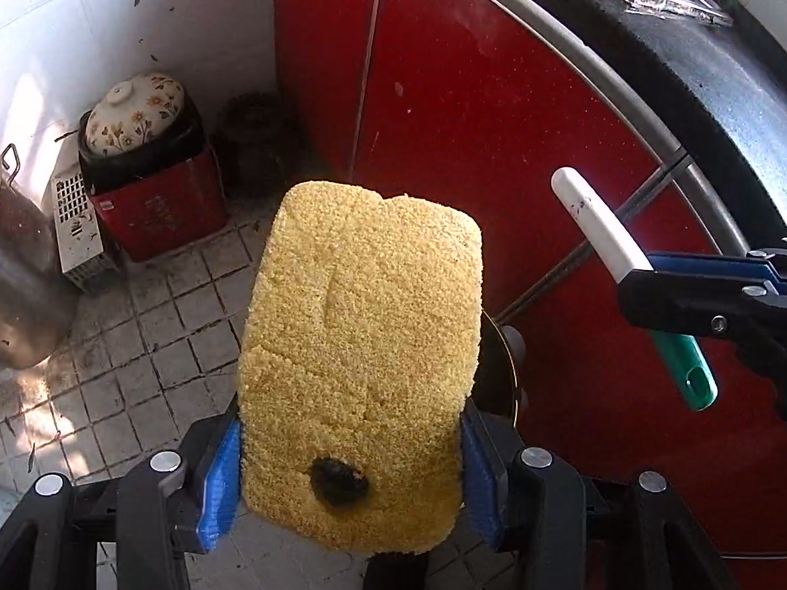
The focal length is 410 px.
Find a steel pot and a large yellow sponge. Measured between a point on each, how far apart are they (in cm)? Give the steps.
Steel pot: pixel (5, 286), depth ≈ 58.6 cm
Large yellow sponge: pixel (364, 353), depth ≈ 10.0 cm
Offset in the image plane ≈ 66.3 cm
Depth offset = 58.6 - 10.0 = 48.6 cm
Distance = sqrt(offset in the image plane^2 + depth offset^2) = sqrt(66.3^2 + 48.6^2) = 82.2 cm
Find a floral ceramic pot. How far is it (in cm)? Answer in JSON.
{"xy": [135, 113], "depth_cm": 65.9}
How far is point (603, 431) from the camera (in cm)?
39.3
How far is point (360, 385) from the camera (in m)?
0.096
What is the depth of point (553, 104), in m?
0.297
